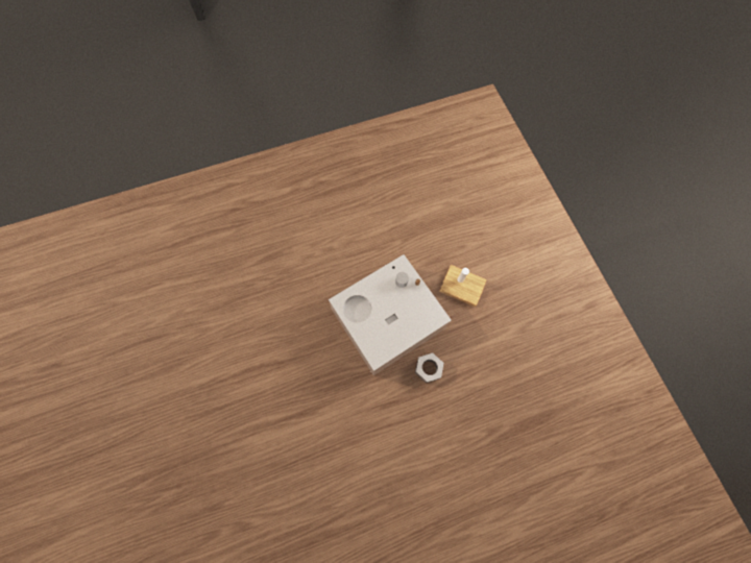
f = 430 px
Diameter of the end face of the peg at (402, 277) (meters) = 0.019
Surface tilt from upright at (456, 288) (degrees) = 89
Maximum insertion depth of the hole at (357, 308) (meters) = 0.015
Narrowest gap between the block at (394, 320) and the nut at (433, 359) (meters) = 0.017
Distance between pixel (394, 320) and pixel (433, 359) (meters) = 0.084
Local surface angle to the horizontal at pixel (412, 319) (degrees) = 0
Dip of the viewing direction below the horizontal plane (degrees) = 71
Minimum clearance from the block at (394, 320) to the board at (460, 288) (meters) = 0.028
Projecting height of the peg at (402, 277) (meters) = 0.018
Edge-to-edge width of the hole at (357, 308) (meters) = 0.044
